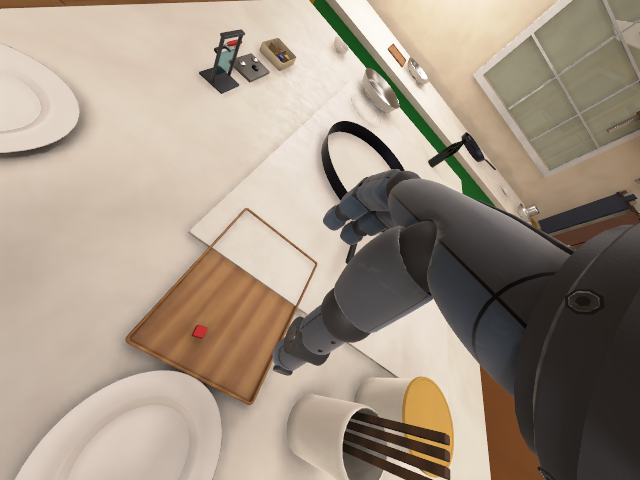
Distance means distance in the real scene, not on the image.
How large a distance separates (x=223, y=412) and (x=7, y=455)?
11.02 inches

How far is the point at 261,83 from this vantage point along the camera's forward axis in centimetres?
95.0

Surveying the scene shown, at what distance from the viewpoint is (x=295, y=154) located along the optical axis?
0.881m

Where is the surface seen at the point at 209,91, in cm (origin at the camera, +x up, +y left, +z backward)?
(50.2, 37.4, -76.7)

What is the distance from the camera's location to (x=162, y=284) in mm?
483

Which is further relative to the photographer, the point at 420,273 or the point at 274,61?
the point at 274,61

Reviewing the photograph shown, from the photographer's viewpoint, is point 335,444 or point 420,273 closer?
point 420,273

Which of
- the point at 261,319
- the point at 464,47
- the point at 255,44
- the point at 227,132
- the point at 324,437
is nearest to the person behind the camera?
the point at 324,437

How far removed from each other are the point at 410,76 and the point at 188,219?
3090 millimetres

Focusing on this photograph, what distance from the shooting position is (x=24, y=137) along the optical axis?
0.432m

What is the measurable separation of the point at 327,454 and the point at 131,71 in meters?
1.028

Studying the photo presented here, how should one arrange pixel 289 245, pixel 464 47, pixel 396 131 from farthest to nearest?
1. pixel 464 47
2. pixel 396 131
3. pixel 289 245

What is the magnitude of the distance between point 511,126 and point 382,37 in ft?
7.733

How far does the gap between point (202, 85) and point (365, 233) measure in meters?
0.888

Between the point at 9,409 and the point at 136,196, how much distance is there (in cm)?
39.3

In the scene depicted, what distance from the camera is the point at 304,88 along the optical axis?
3.731 feet

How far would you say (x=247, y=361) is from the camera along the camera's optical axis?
0.514 m

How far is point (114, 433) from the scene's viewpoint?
36.5cm

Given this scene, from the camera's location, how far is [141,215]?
509 mm

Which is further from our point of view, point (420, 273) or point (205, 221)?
point (205, 221)

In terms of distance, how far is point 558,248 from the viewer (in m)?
0.051

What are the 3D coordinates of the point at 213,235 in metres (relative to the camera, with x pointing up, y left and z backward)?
(0.011, 0.270, -0.574)

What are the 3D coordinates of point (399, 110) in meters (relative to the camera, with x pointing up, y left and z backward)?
(1.082, -0.664, -1.894)
